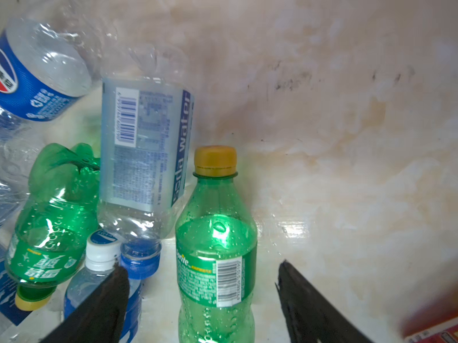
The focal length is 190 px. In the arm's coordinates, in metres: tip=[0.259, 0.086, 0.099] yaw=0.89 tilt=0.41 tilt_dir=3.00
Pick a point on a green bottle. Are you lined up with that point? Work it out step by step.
Green bottle: pixel (215, 224)
Spot straight below the gripper: (211, 239)
Gap right in the image ≈ 0.002 m
Gap up in the image ≈ 0.008 m
Image right, in the arm's axes = (cos(yaw), sin(yaw)) = (cos(0.89), sin(0.89)) = (0.629, 0.777)
Image up, in the arm's axes = (-sin(yaw), cos(yaw)) = (-0.777, 0.629)
Move = gap right * image right + gap up * image up = 0.002 * (0.629, 0.777) + 0.008 * (-0.777, 0.629) = (-0.005, 0.007) m
New position = tip + move = (0.259, 0.086) + (-0.005, 0.007) = (0.254, 0.093) m
Distance to move = sqrt((-0.005)^2 + 0.007^2) = 0.009 m
Lined up (within 0.02 m)? 0.009 < 0.02, so yes
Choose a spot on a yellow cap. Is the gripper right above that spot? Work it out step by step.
Yellow cap: pixel (215, 158)
Spot straight below the gripper: (211, 239)
Gap right in the image ≈ 0.000 m
Gap up in the image ≈ 0.049 m
Image right, in the arm's axes = (cos(yaw), sin(yaw)) = (cos(0.89), sin(0.89)) = (0.629, 0.777)
Image up, in the arm's axes = (-sin(yaw), cos(yaw)) = (-0.777, 0.629)
Move = gap right * image right + gap up * image up = 0.000 * (0.629, 0.777) + 0.049 * (-0.777, 0.629) = (-0.038, 0.031) m
New position = tip + move = (0.259, 0.086) + (-0.038, 0.031) = (0.221, 0.117) m
Distance to move = sqrt((-0.038)^2 + 0.031^2) = 0.049 m
Lined up (within 0.02 m)? 0.049 >= 0.02, so no
